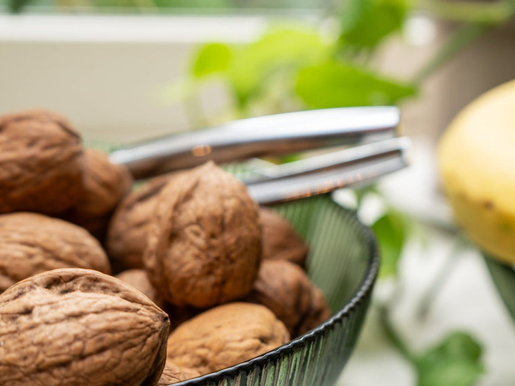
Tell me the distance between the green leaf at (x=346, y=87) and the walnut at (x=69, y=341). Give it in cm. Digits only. 21.2
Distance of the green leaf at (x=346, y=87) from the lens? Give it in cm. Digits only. 43.8
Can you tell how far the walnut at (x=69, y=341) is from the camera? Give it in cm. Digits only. 25.9
